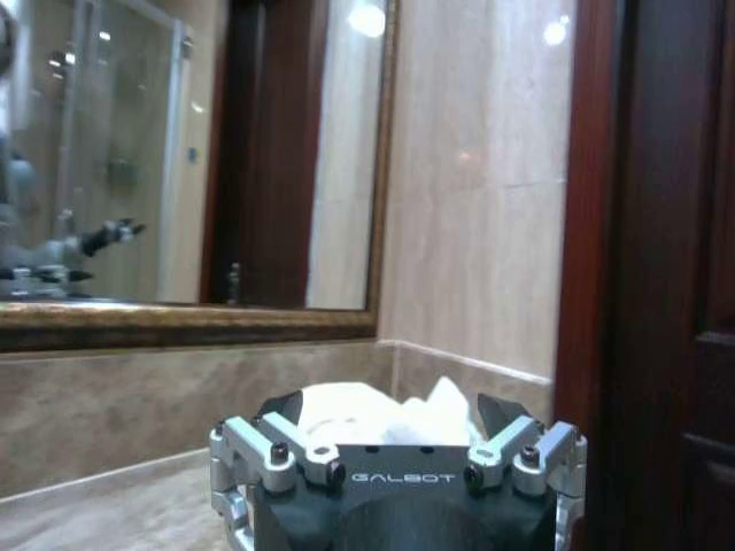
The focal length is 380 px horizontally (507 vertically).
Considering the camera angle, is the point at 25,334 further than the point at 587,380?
No

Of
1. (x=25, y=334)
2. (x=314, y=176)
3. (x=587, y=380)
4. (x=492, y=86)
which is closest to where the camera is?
(x=25, y=334)

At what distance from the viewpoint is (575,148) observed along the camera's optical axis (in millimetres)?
683

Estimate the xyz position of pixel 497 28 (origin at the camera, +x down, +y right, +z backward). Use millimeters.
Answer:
(-419, 281, -828)

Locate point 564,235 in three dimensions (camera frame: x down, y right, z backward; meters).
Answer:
(-0.060, 0.354, -0.685)

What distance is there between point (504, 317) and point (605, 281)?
0.186 meters

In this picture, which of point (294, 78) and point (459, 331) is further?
point (294, 78)

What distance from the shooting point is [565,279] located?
67.8cm

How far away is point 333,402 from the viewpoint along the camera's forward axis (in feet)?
1.909

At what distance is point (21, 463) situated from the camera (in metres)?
0.435

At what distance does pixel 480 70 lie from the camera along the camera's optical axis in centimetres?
84.8

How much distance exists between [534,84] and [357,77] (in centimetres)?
52.8

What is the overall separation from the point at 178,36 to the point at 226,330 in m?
1.866

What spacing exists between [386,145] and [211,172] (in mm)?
1059

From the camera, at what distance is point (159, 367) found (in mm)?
541

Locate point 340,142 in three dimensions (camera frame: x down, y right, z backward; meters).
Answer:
(-0.310, -0.093, -1.131)

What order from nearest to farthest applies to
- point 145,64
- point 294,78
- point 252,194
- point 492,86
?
point 492,86 → point 294,78 → point 252,194 → point 145,64

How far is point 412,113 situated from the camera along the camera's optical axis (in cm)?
96.5

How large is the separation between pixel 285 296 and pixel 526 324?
819 mm

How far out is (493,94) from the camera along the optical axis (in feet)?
2.707

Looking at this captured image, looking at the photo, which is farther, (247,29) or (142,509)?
(247,29)

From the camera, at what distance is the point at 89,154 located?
121.1 centimetres

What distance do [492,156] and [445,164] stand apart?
0.117 metres
